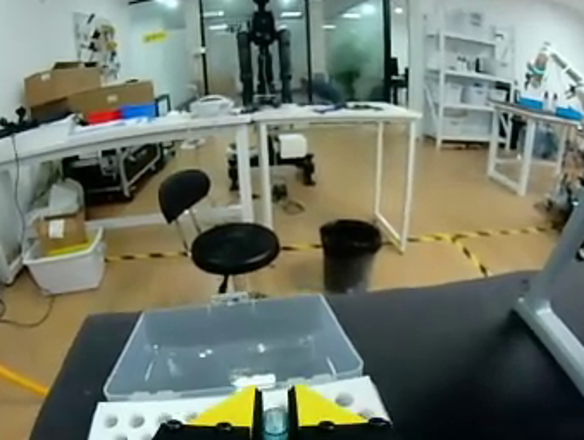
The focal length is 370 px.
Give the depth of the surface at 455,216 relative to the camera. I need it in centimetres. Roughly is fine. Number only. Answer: 236
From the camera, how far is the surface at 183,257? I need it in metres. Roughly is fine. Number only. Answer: 1.93
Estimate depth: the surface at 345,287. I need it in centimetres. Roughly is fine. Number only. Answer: 156
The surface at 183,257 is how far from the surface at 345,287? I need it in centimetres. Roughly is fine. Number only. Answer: 91
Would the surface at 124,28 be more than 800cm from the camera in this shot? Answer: no
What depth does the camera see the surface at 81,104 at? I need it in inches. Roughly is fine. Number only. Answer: 95
